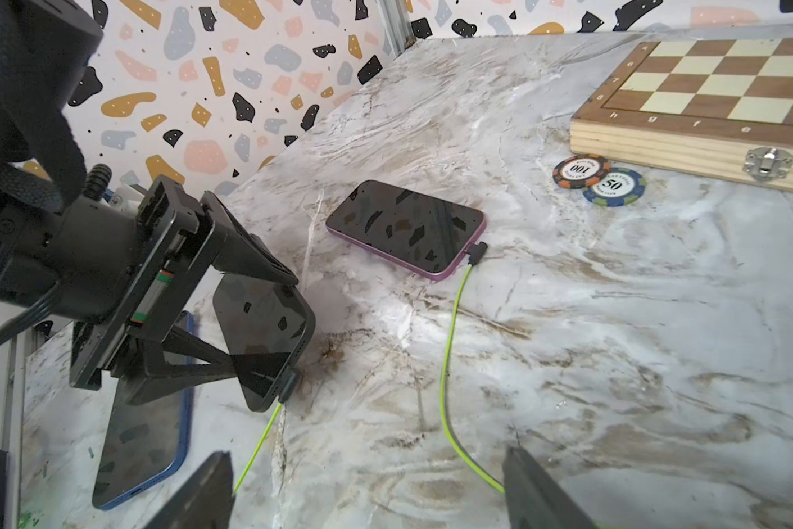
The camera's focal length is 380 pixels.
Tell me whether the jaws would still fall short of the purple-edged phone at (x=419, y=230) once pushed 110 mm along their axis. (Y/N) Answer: Y
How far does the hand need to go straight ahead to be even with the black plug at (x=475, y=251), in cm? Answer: Approximately 19.5 cm.
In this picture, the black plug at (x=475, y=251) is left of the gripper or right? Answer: Right!
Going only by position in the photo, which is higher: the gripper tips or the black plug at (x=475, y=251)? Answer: In the photo, the black plug at (x=475, y=251) appears higher than the gripper tips.
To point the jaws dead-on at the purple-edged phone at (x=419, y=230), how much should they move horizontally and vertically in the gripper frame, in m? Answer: Shift 0.040 m right and 0.038 m down.
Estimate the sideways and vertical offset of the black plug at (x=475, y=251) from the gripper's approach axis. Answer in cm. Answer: It's 7.9 cm right and 3.8 cm down.
